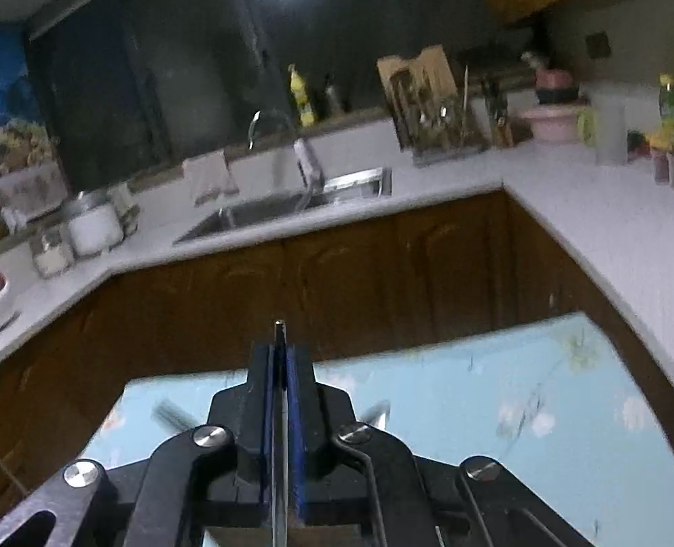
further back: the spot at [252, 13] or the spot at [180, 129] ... the spot at [180, 129]
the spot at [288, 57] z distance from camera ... 1.72 m
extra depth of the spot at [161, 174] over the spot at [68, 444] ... 0.79 m
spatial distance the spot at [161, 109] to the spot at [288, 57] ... 0.73 m
